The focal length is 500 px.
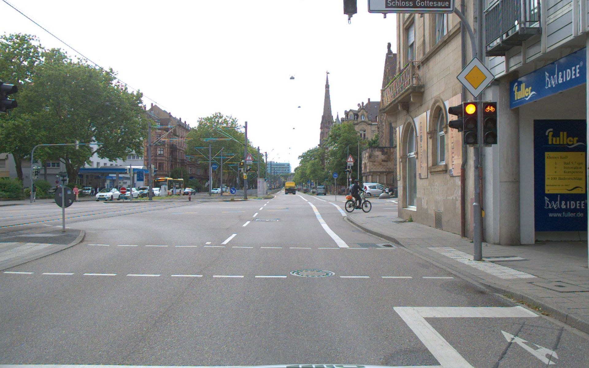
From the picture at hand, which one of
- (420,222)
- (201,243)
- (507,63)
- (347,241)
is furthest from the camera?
(420,222)

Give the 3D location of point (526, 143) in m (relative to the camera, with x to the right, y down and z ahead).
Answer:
(5.64, -0.89, 12.29)

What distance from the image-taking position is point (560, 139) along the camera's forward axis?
12.4 meters

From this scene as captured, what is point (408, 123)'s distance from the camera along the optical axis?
2021 cm

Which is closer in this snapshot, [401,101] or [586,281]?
[586,281]

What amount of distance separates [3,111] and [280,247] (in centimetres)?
651

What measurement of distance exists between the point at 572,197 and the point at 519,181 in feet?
5.04

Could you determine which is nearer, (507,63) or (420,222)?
(507,63)

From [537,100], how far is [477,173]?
2.21 metres

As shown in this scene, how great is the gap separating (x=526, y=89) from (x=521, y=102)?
33 centimetres

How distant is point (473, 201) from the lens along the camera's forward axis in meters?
13.1

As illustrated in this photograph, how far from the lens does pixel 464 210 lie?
13.5 meters

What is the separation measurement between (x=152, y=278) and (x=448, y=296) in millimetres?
4440

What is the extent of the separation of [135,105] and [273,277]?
250 feet

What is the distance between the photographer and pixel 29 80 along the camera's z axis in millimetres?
67769

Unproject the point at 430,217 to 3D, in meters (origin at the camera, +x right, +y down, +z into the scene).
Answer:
(4.52, 1.22, 17.08)

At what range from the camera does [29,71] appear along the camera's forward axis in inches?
2889

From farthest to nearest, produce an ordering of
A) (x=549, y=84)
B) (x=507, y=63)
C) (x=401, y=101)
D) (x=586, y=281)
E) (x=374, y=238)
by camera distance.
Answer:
(x=401, y=101), (x=374, y=238), (x=507, y=63), (x=549, y=84), (x=586, y=281)

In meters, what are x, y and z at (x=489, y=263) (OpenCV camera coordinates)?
(3.69, 1.53, 9.63)

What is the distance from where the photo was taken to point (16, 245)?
37.5 feet

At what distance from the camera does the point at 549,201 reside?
1234 centimetres

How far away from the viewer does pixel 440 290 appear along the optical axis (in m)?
7.19

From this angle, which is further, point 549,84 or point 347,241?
point 347,241
